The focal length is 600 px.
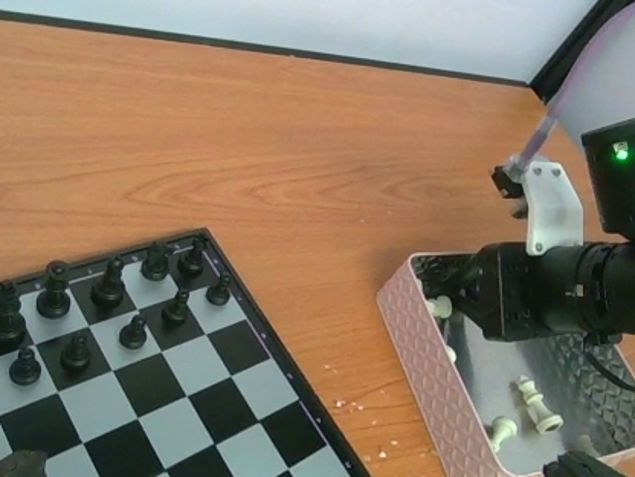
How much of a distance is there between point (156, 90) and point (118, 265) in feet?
0.761

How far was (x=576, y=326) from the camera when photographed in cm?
37.8

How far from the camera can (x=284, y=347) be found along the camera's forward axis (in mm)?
388

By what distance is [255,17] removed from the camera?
2.098 feet

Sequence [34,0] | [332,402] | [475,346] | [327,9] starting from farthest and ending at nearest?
[327,9] > [34,0] > [475,346] > [332,402]

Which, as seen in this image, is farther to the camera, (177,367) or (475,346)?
(475,346)

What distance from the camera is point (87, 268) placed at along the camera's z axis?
14.34 inches

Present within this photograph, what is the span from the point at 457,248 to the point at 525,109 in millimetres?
332

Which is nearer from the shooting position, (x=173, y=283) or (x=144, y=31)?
(x=173, y=283)

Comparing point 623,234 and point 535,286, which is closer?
point 623,234

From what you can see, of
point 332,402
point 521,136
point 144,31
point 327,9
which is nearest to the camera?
point 332,402

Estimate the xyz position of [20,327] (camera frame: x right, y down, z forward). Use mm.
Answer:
(-162, 49, 316)

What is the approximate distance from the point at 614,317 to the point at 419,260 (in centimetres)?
14.3

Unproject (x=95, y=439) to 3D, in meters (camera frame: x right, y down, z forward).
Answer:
(-0.116, 0.105, 0.300)

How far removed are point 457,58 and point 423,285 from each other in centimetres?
45.1

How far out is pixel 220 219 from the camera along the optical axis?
457 mm

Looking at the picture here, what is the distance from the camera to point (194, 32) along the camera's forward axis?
62.7 centimetres

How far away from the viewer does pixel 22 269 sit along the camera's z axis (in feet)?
1.189

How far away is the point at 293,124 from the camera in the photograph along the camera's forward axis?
1.874ft

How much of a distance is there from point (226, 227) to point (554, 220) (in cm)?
23.3

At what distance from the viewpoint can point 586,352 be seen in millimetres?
480

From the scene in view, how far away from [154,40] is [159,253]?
0.928 feet

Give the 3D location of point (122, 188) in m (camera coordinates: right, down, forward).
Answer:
(-0.144, -0.036, 0.437)
